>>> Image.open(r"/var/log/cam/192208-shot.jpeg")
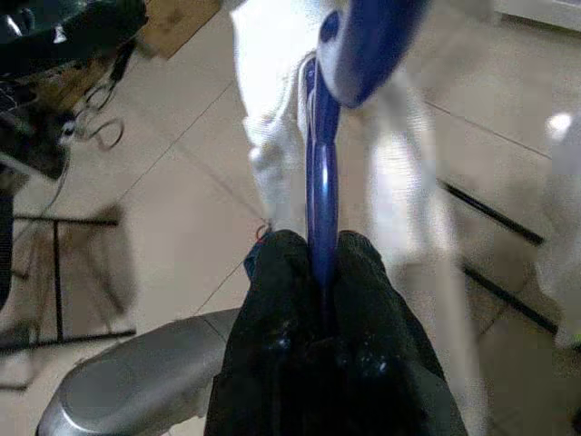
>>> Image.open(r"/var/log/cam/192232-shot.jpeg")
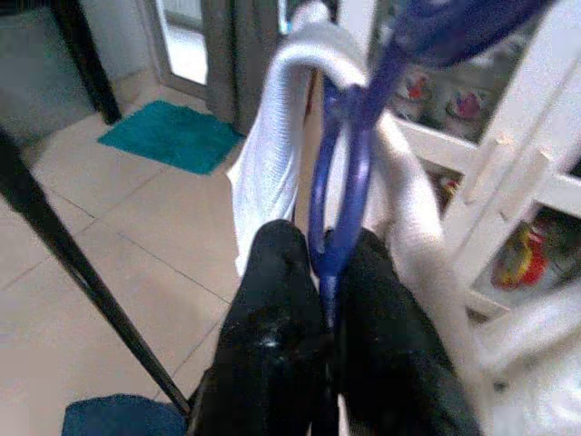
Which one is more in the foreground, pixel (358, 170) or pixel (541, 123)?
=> pixel (358, 170)
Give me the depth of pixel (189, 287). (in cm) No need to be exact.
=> about 95cm
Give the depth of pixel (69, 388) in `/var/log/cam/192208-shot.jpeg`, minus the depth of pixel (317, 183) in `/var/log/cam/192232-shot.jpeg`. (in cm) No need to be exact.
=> 22cm
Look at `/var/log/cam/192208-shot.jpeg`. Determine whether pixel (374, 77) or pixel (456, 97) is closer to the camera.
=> pixel (374, 77)
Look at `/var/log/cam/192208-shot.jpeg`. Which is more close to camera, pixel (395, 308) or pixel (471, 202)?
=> pixel (395, 308)
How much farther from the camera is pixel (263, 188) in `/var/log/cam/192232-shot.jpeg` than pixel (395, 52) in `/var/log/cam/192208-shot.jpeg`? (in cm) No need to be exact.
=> 7cm
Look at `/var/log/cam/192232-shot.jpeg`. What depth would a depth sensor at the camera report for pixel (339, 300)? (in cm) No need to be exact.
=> about 7cm
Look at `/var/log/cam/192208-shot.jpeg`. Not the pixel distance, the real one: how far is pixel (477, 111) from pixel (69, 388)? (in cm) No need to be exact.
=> about 98cm
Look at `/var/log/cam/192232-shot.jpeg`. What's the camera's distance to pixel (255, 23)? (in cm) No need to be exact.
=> about 94cm
